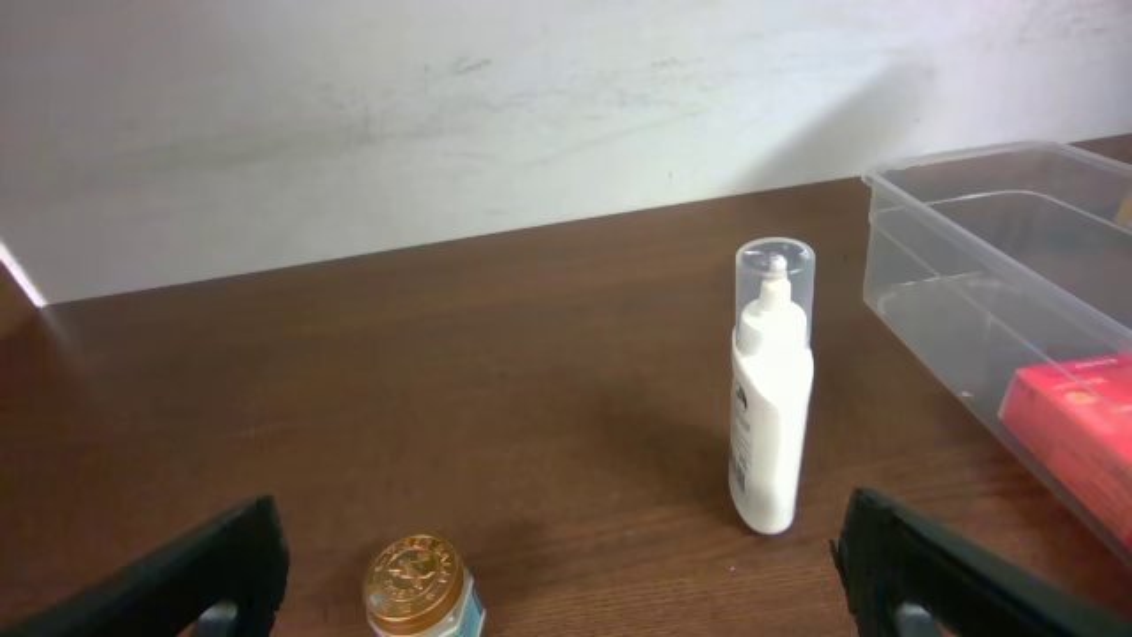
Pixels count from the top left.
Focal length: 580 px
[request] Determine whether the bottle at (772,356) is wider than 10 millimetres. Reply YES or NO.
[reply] YES
